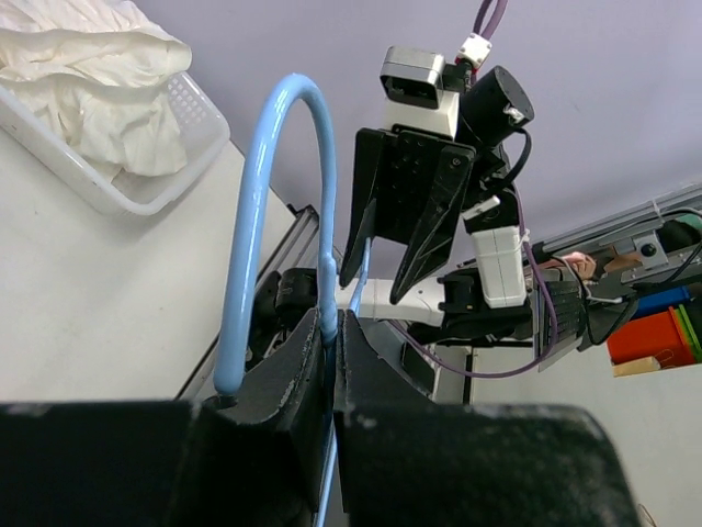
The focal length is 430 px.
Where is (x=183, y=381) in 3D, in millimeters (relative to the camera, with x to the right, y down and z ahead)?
(-238, 163, 619)

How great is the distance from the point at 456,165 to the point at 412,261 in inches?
3.10

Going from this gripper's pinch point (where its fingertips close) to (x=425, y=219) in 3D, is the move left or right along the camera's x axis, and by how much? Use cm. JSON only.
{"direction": "right", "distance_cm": 6.3}

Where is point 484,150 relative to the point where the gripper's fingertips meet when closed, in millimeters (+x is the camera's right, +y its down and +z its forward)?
(130, -125, 246)

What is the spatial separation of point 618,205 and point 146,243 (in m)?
0.780

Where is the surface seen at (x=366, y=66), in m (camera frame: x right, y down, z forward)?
(0.032, -0.354, 0.752)

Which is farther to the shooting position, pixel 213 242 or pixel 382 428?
pixel 213 242

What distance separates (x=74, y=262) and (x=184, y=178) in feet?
0.600

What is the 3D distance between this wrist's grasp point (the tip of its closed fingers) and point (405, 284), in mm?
191

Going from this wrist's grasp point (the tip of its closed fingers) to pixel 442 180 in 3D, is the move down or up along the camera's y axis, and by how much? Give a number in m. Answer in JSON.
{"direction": "up", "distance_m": 0.083}

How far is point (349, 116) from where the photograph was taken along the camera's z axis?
821mm

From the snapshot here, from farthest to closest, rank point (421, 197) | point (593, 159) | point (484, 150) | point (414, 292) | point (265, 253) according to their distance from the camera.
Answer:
point (265, 253) → point (593, 159) → point (414, 292) → point (484, 150) → point (421, 197)

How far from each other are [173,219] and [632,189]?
76.1 cm

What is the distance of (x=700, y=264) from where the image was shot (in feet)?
2.068

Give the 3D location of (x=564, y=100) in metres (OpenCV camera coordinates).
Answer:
(0.329, -0.256, 0.653)

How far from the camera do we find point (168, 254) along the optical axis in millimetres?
670

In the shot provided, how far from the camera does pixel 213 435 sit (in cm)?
3.7

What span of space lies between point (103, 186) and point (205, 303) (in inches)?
9.66

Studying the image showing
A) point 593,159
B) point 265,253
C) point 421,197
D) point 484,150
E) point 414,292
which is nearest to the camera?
point 421,197

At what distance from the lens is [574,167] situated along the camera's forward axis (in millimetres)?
717

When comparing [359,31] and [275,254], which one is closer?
[359,31]

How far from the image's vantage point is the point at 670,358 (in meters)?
2.340

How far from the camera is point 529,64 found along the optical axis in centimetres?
63.4

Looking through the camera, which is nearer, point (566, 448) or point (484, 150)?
point (566, 448)

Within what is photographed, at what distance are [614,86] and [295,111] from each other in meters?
0.541

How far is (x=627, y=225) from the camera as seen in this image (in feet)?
2.412

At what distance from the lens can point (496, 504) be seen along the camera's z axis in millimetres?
29
